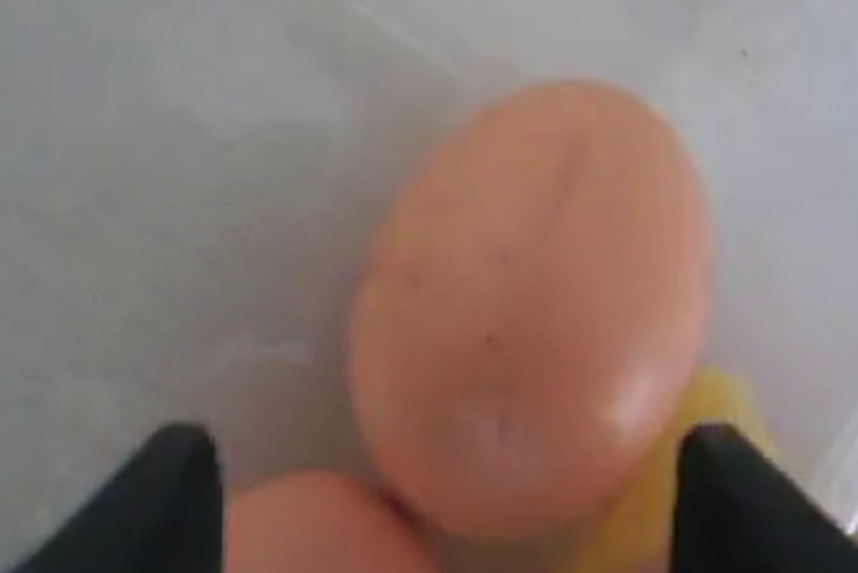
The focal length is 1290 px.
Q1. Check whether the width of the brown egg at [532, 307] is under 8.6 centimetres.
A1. Yes

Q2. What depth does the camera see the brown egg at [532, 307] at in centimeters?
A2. 14.3 centimetres

